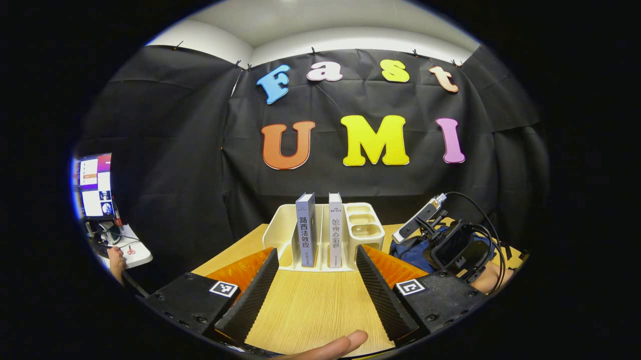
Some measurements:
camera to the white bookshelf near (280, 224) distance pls Looks like 52.7 centimetres.
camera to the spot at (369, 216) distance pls Looks like 46.2 centimetres.
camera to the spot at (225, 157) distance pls Looks like 77.0 centimetres.
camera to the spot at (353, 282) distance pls Looks like 31.3 centimetres.
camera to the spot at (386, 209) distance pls Looks like 70.6 centimetres.
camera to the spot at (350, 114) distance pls Looks like 72.5 centimetres.
